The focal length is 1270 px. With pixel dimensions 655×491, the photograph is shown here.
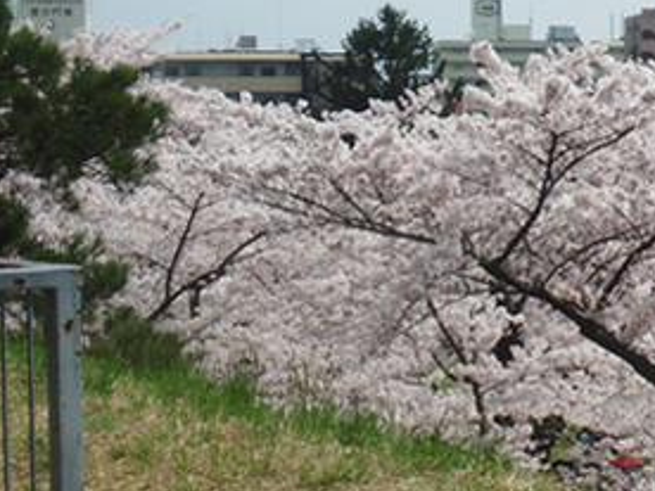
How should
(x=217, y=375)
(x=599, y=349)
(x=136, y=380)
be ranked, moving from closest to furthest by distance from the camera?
(x=136, y=380), (x=217, y=375), (x=599, y=349)

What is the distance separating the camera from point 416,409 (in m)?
11.3

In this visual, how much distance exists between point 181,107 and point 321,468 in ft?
48.4

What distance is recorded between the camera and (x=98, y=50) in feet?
64.0

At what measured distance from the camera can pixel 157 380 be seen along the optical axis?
265 inches

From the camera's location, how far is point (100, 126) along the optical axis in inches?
399

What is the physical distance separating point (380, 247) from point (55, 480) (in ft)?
26.2

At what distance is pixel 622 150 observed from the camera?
10.4 m

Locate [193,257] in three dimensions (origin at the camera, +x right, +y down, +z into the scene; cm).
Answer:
(-164, 15, 1617)

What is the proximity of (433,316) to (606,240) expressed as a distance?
253 centimetres

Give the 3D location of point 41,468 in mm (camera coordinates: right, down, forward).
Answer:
(-1122, 885, 5188)

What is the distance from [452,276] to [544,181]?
105 centimetres

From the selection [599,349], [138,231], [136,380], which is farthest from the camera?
[138,231]

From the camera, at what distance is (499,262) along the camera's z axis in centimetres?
979

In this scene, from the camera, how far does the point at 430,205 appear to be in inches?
404

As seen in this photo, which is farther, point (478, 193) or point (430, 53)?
point (430, 53)

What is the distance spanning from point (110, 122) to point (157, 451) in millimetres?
5306

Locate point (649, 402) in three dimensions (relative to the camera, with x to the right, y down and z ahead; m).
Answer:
(2.86, 1.39, 11.09)

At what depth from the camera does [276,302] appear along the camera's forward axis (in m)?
15.1

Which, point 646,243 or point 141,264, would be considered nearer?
point 646,243

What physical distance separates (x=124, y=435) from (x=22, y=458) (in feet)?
1.42

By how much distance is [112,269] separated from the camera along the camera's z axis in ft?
33.7

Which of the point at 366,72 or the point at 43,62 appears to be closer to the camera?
the point at 43,62
